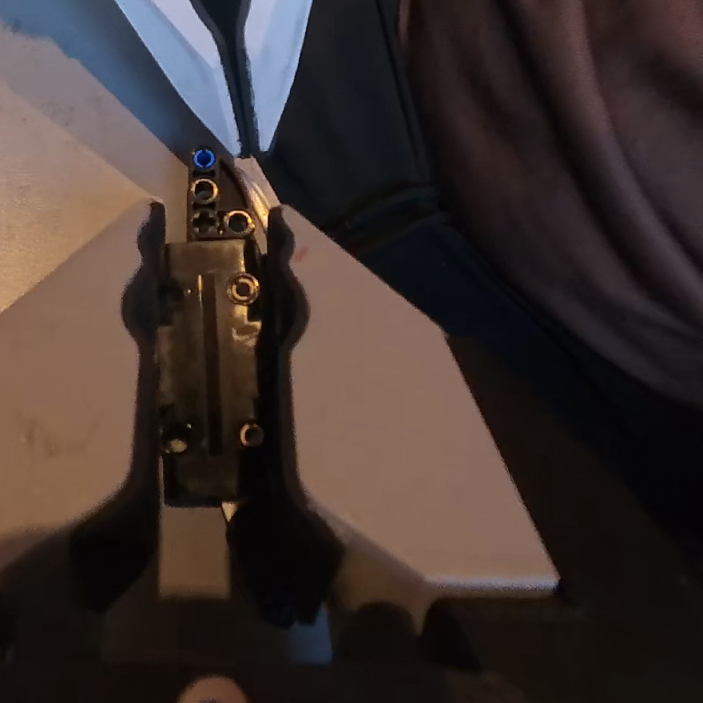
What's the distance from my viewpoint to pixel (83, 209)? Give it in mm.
145 mm
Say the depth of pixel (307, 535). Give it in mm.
74 mm
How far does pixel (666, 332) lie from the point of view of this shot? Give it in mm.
289 mm
